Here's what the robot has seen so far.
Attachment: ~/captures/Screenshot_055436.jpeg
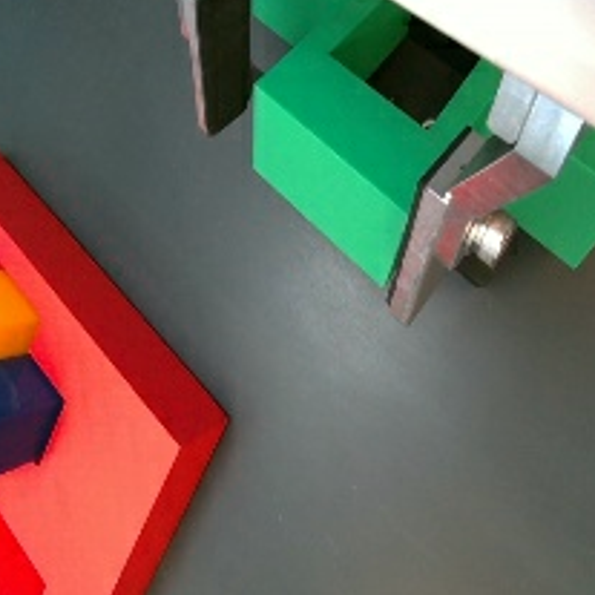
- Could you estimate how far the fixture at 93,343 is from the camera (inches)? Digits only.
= 8.7
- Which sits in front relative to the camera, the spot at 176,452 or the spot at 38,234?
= spot at 176,452
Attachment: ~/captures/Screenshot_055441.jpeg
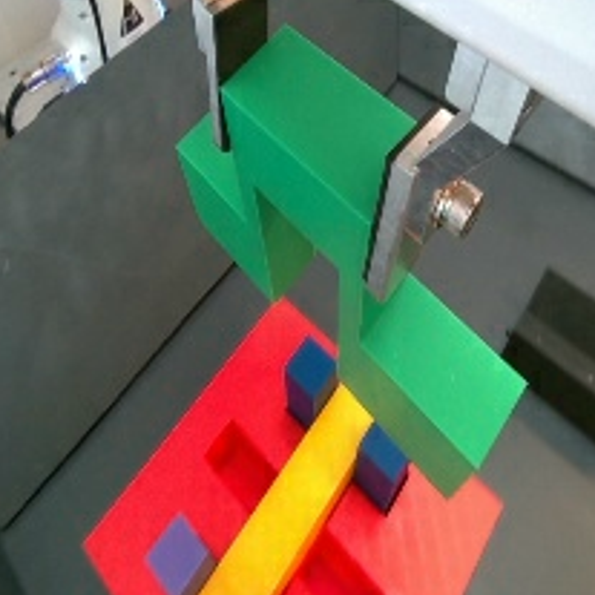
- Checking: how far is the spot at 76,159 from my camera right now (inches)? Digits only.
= 16.6
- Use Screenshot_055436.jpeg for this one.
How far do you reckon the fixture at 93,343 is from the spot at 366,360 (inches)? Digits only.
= 5.4
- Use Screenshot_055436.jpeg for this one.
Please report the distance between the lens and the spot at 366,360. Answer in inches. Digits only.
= 9.1
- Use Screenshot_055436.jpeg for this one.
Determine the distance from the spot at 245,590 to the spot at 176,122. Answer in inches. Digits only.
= 8.2
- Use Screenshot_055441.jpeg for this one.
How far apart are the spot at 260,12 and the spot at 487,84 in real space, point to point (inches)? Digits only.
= 3.6
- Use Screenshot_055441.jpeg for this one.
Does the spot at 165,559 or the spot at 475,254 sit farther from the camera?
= spot at 475,254
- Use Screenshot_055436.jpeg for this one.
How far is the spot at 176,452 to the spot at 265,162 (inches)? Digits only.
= 4.3
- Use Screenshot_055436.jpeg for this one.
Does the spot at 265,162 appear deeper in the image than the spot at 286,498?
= no
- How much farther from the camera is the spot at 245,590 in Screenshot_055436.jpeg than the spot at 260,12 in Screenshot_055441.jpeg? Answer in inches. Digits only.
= 3.9
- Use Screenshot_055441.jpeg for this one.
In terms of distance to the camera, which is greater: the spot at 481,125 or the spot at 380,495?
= spot at 380,495
